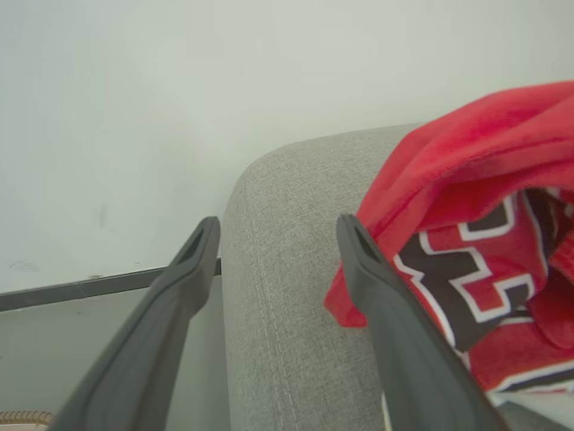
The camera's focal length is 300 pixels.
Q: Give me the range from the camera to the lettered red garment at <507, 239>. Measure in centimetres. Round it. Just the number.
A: 10
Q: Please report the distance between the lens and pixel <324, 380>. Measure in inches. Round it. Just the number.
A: 5
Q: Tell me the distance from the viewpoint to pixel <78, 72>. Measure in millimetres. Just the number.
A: 320
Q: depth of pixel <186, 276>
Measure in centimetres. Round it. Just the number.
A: 8
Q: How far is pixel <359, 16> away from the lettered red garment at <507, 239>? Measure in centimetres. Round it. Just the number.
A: 36
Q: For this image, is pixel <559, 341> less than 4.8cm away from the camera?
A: no
